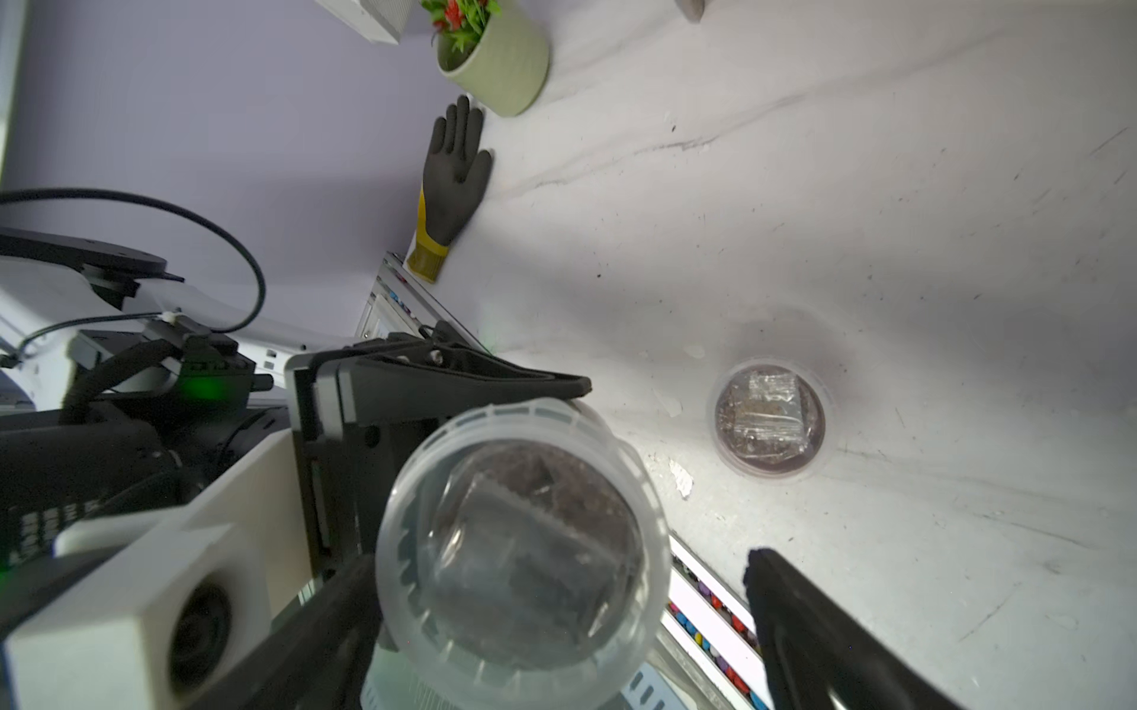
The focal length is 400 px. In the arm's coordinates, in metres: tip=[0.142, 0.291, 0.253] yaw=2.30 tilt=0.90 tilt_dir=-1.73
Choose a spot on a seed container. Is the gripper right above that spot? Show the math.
Seed container: at (523, 554)
Spot straight below the gripper: (564, 573)
Error right in the image ≈ -0.008 m
Error up in the image ≈ 0.003 m
Image right, in the arm's axes = (cos(yaw), sin(yaw)) = (cos(2.30), sin(2.30)) = (-0.666, 0.746)
Image up, in the arm's axes = (-sin(yaw), cos(yaw)) = (-0.746, -0.666)
Move = error right × image right + error up × image up = -0.008 × (-0.666, 0.746) + 0.003 × (-0.746, -0.666) = (0.003, -0.008) m
Goal = tip + move = (0.142, 0.291) + (0.003, -0.008) = (0.145, 0.283) m
Length of the move = √(0.003² + (-0.008)²) = 0.009 m
Lined up (within 0.02 m)? 0.009 < 0.02, so yes
